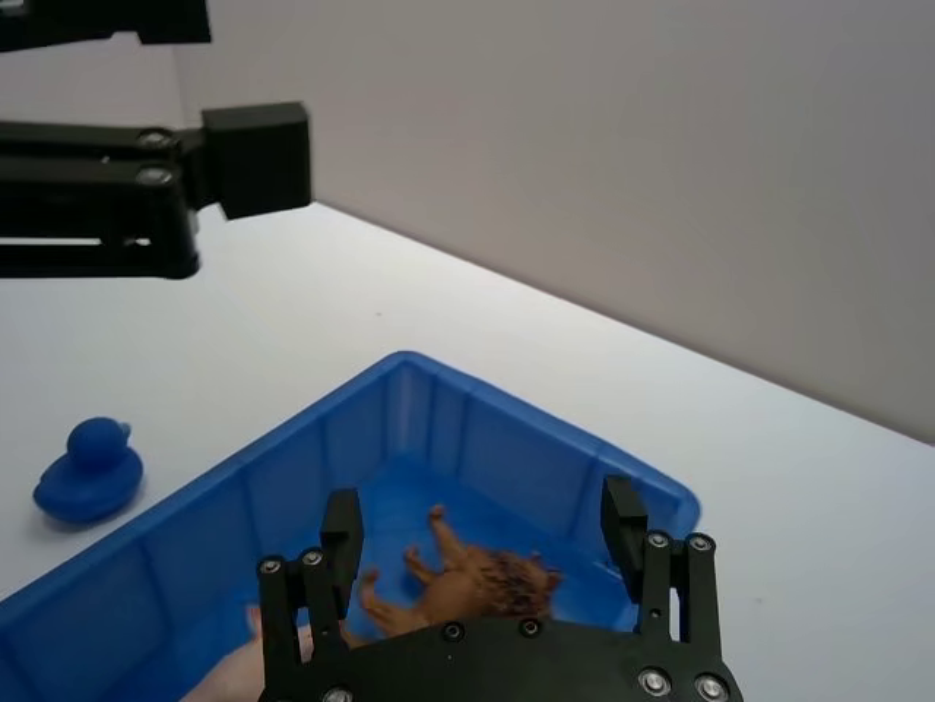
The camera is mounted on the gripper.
The dark blue duck doll at (x=88, y=471) is roughly 0.041 m across.
The picture puts the brown doll at (x=471, y=582) at a depth of 0.257 m.
The dark blue duck doll at (x=88, y=471) has a depth from the camera of 0.296 m.
